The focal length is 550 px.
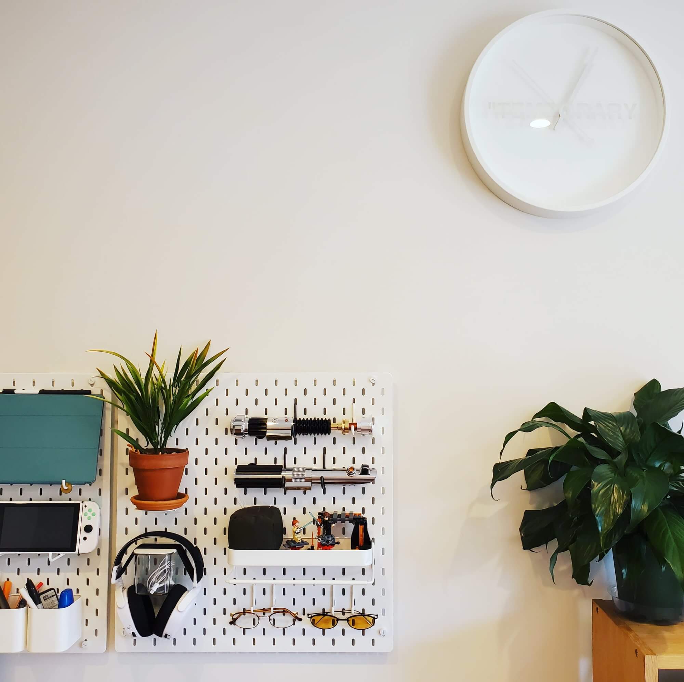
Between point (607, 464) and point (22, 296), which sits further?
point (22, 296)

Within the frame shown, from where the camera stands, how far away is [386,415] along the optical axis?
1198mm

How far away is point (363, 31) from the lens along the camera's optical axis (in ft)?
4.21

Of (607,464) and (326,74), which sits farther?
(326,74)

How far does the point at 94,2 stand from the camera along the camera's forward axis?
131 cm

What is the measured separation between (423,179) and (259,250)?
41 cm

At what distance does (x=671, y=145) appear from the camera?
1.26m

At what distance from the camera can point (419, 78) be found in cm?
128

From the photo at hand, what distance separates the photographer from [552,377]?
4.02 ft

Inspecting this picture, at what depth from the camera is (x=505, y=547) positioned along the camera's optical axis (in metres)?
1.20

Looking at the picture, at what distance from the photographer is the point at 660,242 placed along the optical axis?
1.25m

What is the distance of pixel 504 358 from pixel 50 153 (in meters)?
1.16

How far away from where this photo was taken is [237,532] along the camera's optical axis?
1099mm

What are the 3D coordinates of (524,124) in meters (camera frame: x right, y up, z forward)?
(0.41, 0.49, 1.24)

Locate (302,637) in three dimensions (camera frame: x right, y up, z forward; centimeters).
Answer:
(-8, -64, 117)

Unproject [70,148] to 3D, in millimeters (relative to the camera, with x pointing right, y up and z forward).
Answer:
(-640, 454, 1291)

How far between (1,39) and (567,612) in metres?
1.85

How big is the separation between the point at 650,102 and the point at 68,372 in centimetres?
145

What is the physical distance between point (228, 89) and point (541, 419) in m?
1.05

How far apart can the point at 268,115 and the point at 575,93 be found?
2.31ft
